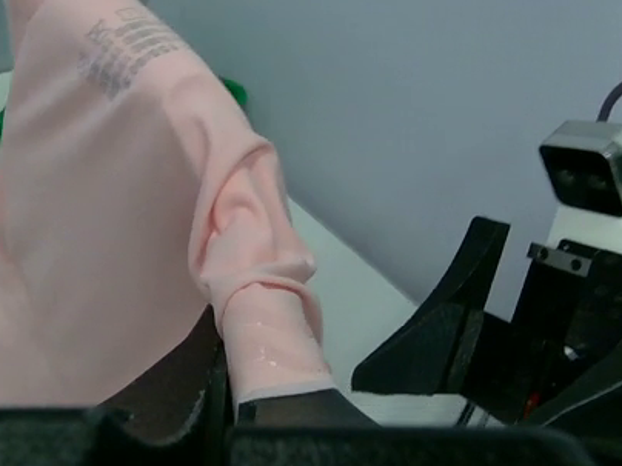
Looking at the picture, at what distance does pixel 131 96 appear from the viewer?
0.14m

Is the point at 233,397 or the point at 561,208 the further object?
the point at 561,208

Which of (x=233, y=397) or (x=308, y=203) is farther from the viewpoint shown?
(x=308, y=203)

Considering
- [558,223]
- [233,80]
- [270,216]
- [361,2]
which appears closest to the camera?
[270,216]

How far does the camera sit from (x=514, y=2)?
0.65m

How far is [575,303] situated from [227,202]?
0.23 m

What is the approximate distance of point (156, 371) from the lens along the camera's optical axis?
0.09 metres

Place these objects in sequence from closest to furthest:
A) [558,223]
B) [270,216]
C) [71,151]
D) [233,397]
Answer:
[233,397] < [270,216] < [71,151] < [558,223]

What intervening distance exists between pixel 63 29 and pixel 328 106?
67.9 cm

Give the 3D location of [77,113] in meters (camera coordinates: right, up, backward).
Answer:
(-0.061, 0.031, -0.154)

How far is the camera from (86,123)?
153 mm

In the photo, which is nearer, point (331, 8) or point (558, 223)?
point (558, 223)

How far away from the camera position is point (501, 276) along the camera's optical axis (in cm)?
77.7

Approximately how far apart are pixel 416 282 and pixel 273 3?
1.389 ft

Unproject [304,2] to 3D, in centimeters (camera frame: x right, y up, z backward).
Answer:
(-0.9, 29.6, -77.0)

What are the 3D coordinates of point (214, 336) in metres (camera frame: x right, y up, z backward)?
(-0.018, -0.019, -0.110)

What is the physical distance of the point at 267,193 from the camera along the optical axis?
0.422ft

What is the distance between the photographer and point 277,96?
844mm

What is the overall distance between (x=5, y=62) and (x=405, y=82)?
19.73 inches

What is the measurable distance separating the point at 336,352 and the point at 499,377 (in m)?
0.37

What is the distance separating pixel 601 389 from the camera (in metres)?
0.24

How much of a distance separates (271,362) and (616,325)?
0.747 ft

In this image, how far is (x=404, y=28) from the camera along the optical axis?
0.72 meters
